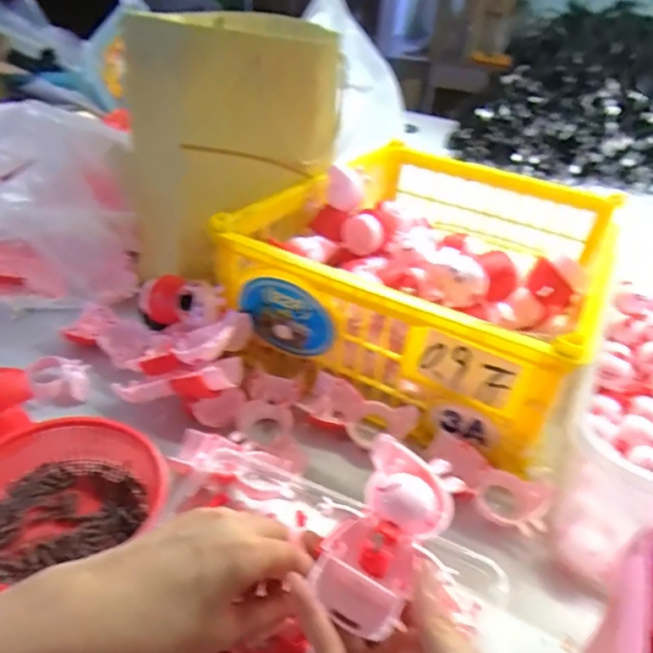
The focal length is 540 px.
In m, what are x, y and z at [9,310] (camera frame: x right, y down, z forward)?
(-0.352, -0.017, 0.595)

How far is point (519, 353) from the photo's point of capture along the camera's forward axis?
41.1cm

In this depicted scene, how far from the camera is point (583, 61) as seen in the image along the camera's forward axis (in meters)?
1.208

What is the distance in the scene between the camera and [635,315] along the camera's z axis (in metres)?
0.578

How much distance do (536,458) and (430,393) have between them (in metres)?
0.102

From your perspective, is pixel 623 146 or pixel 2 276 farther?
pixel 623 146

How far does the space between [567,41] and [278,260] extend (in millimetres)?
1241

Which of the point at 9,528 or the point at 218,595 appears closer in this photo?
the point at 218,595

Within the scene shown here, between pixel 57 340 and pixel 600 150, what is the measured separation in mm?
1209

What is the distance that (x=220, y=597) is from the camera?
0.279 m

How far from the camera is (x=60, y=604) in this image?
0.259 m

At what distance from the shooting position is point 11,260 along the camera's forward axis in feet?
2.037

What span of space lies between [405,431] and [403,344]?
8.1 cm

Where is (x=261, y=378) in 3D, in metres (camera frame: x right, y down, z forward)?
(-0.063, 0.051, 0.522)

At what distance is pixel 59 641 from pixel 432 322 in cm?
32.2

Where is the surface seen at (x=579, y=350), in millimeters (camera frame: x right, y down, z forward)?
(186, 18, 392)

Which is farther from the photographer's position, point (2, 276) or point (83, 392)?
point (2, 276)

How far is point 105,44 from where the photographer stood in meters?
1.144

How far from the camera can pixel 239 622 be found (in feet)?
0.941

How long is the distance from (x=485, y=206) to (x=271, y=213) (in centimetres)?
39.1

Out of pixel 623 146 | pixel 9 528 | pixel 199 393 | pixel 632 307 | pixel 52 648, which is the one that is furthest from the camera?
pixel 623 146

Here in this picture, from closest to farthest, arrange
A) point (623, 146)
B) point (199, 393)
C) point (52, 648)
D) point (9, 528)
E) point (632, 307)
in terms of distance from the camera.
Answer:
point (52, 648) < point (9, 528) < point (199, 393) < point (632, 307) < point (623, 146)

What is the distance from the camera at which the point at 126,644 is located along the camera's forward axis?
260 millimetres
